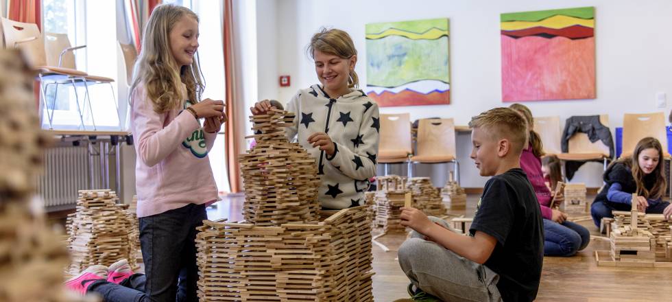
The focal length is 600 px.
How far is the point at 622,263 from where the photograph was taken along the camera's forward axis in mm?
3537

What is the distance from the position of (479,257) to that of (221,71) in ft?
24.5

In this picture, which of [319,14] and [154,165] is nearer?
[154,165]

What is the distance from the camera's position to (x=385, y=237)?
4781 mm

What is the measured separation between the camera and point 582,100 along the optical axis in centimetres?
870

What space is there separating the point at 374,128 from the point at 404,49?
24.0 feet

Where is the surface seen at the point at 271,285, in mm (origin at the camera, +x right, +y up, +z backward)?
(-205, -429, -1906)

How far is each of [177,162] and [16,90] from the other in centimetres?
172

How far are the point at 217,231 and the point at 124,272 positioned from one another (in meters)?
1.03

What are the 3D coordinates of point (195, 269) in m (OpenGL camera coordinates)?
(-0.54, -0.45, -2.28)

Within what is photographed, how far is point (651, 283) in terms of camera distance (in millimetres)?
3084

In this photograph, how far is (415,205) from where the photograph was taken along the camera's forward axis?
5.60 metres

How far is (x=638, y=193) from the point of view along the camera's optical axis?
14.8 feet

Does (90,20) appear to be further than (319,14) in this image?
No

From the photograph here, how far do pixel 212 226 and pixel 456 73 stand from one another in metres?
7.78

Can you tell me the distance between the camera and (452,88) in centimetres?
925

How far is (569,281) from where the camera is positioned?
3.21 metres

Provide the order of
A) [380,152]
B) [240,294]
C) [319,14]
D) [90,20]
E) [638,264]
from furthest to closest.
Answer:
[319,14] > [380,152] > [90,20] > [638,264] > [240,294]

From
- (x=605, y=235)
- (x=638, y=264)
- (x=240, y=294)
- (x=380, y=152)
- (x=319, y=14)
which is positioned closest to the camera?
(x=240, y=294)

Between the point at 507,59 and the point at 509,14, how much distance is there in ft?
2.18

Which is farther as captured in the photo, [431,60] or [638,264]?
[431,60]

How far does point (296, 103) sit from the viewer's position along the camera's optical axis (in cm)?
241

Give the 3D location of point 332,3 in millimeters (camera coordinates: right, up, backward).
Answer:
(-63, 2439, -9891)
